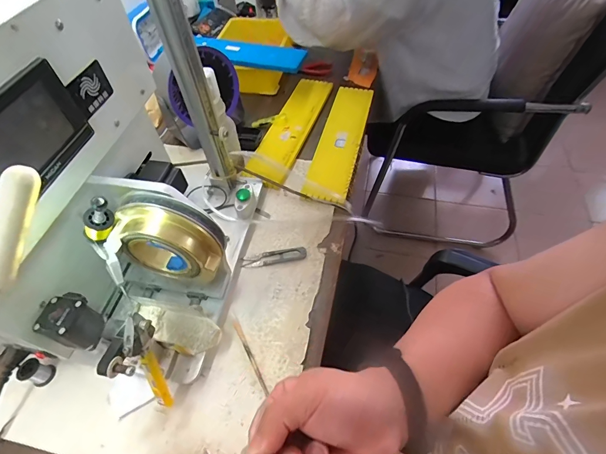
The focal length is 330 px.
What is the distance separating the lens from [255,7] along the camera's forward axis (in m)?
0.900

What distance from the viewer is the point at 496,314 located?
0.339 metres

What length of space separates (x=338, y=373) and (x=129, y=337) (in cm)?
21.0

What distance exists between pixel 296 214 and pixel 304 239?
0.054 metres

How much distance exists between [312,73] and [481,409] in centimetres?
77.0

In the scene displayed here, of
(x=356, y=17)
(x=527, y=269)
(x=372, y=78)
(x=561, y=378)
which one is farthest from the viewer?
(x=372, y=78)

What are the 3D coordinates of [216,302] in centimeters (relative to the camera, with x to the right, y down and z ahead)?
(-12.2, 10.8, 46.7)

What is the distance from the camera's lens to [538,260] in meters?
0.338

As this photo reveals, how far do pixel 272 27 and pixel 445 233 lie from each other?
1084 mm

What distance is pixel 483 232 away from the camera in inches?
55.50

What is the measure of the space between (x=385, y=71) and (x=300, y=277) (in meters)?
0.546

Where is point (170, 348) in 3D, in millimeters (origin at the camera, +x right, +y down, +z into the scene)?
(-168, 155, 419)

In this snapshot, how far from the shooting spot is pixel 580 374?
0.222 metres

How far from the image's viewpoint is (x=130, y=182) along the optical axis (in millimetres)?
345

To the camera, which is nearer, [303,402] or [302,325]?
[303,402]

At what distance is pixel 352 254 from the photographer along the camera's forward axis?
1.238 meters

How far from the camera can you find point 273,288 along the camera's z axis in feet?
1.641

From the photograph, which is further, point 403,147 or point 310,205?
point 403,147

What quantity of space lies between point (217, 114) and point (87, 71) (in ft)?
0.734

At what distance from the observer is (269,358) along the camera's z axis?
440 millimetres

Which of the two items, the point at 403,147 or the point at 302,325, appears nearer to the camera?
the point at 302,325

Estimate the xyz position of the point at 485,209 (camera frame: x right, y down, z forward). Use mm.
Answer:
(758, -74, 1372)

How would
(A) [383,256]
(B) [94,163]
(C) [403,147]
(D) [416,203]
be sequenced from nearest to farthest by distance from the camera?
(B) [94,163]
(C) [403,147]
(A) [383,256]
(D) [416,203]
